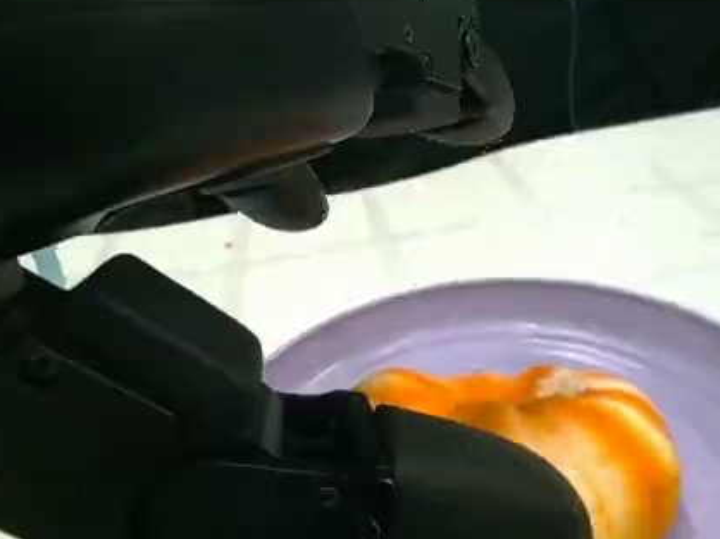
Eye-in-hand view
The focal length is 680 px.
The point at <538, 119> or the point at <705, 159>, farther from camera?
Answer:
The point at <538, 119>
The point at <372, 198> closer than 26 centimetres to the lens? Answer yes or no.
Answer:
No
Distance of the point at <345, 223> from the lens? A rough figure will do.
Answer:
Approx. 43 centimetres
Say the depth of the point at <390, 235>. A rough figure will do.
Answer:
Approx. 41 centimetres
